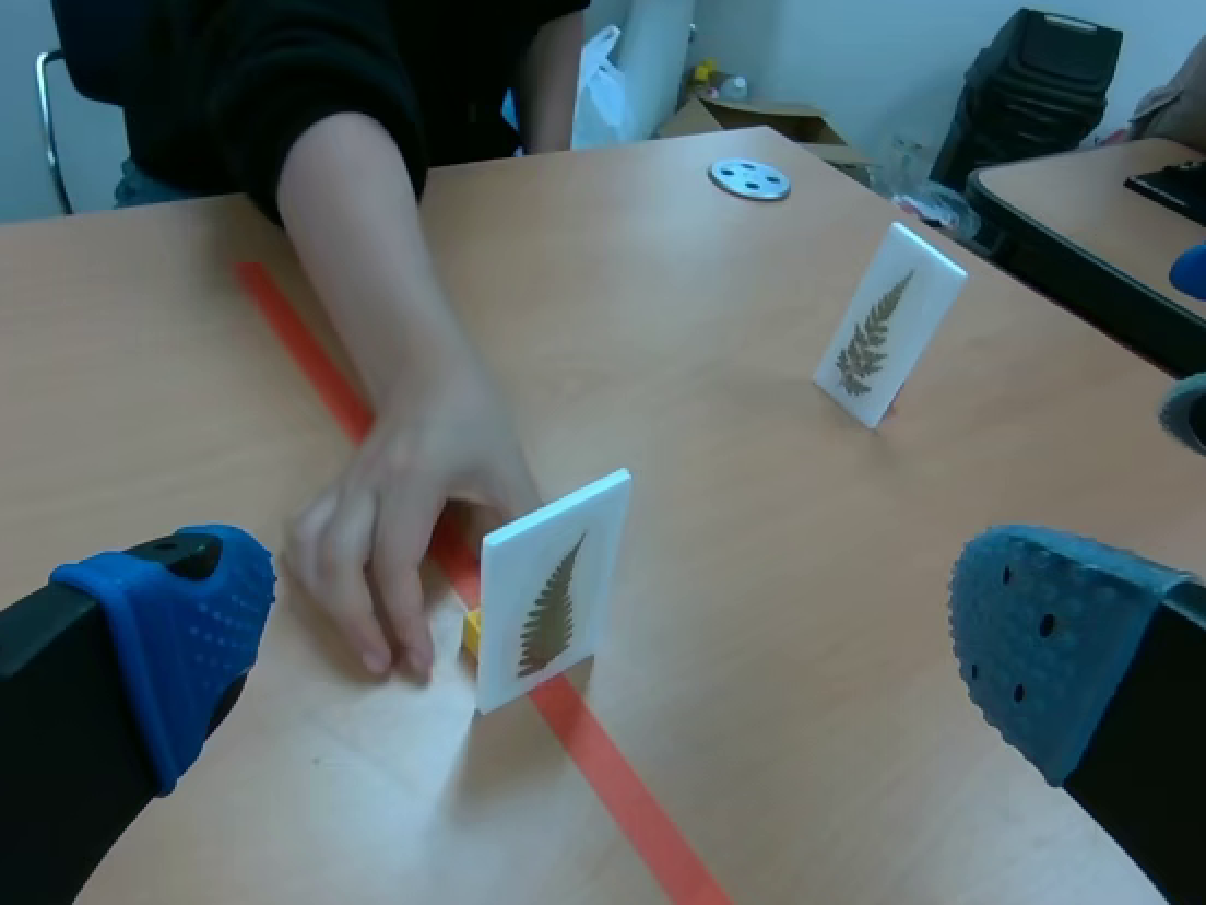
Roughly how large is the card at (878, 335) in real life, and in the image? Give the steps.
Physical span ≈ 10.5 cm
Endpoints: (839, 401), (932, 248)
Apparent span = sqrt((932 - 839)^2 + (401 - 248)^2) = 179 px
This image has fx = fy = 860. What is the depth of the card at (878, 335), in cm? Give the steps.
Distance from the camera = focal length * physical span / apparent span = 860 * 10.5 / 179 = 50.4 cm
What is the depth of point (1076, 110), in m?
1.65
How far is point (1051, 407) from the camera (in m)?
0.58
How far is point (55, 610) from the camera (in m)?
0.08
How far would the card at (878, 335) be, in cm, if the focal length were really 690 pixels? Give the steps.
Distance from the camera = focal length * physical span / apparent span = 690 * 10.5 / 179 = 40.5 cm
